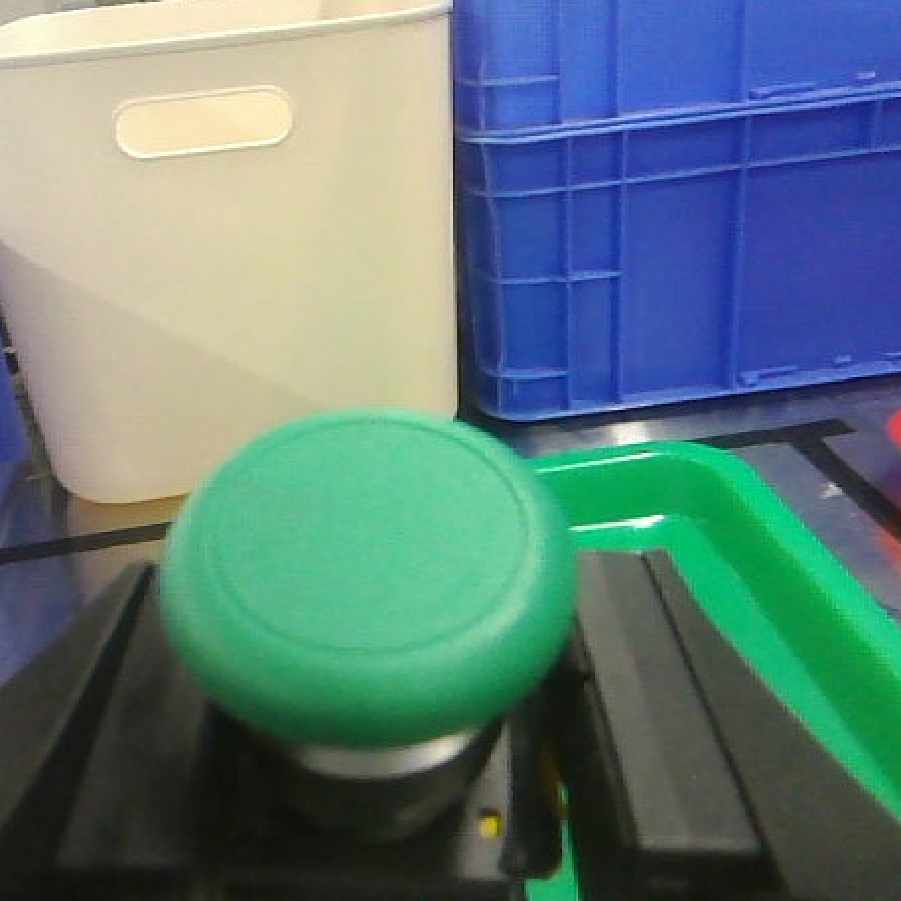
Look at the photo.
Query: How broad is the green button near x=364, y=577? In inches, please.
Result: 1.4 in
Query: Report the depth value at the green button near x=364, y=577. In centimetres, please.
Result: 8.3 cm
